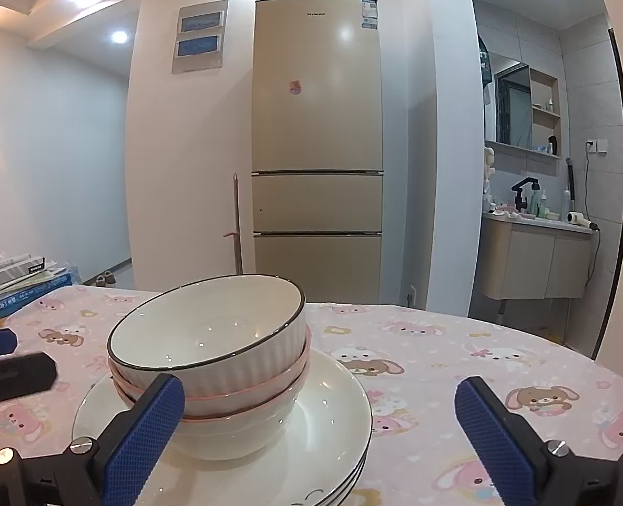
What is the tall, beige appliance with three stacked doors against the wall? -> A fridge
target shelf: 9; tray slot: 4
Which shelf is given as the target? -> The target shelf is 9.
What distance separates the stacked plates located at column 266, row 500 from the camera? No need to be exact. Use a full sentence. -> From the look of it, the stacked plates located at column 266, row 500 are 6 inches from the camera.
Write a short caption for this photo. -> Gripper reaching toward stacked dishes at home
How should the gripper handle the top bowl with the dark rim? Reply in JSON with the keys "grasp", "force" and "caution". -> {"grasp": "pinch the rim or hold the sides evenly", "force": "gentle but firm", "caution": "lift it straight up slowly so the bowls underneath don't tip or chip"}
